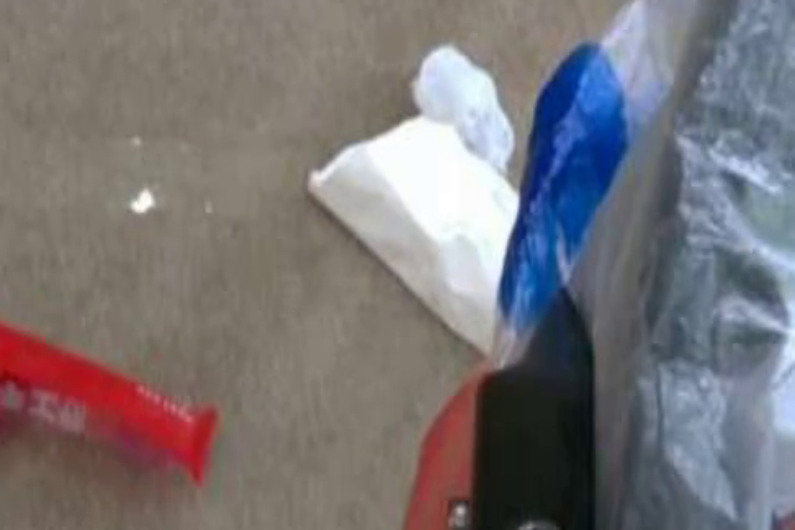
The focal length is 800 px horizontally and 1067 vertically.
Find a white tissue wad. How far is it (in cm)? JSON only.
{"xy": [411, 190], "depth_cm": 55.3}
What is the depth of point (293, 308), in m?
0.525
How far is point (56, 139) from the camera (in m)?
0.490
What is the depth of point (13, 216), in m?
0.460
